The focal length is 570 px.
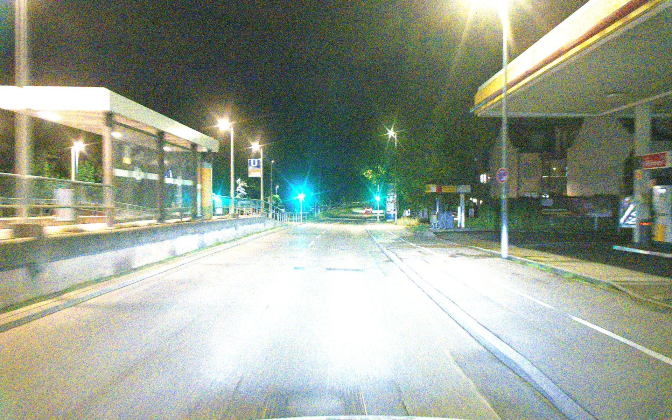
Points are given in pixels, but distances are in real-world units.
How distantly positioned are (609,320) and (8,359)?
22.9ft

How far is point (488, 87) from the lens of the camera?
20641mm

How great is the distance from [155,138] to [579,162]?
34.4 meters

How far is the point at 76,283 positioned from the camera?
389 inches

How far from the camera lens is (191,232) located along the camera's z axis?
17.4 metres

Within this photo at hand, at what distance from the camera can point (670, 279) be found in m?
11.6

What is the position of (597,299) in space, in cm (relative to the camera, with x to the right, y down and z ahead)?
(403, 139, 890)

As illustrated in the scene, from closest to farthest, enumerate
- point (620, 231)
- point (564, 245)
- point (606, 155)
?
point (564, 245) → point (620, 231) → point (606, 155)

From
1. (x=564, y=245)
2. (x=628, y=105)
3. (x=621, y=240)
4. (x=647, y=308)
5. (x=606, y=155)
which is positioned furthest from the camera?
(x=606, y=155)

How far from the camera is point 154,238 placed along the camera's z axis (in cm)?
1384

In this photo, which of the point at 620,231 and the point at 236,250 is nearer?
the point at 236,250

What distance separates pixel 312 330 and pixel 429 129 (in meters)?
30.8

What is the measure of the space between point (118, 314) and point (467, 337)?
16.4ft

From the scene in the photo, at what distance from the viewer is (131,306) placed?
8.77m

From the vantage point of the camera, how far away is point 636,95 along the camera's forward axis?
18592 millimetres

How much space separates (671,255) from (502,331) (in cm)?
1297

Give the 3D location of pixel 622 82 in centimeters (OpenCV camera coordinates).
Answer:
(822, -347, 1651)

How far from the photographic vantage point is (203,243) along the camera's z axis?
62.9ft

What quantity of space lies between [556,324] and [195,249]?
13259mm

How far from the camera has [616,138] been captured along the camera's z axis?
117ft

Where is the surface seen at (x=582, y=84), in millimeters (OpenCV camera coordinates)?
(7258, -3500, 17043)

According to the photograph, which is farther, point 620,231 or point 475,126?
point 475,126

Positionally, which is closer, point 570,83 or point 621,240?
point 570,83
